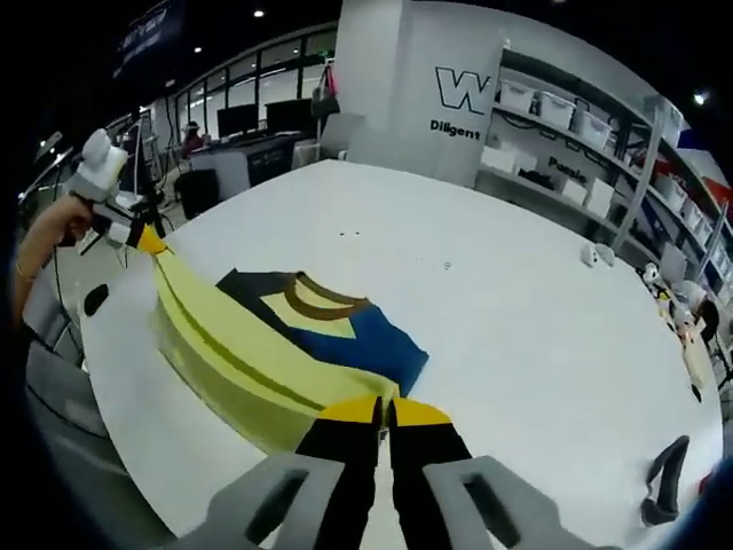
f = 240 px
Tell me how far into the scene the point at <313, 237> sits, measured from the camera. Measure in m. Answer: 0.49
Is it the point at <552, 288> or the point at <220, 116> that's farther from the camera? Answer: point at <220, 116>
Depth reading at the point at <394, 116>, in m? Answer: 2.01
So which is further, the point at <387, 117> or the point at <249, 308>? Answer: point at <387, 117>
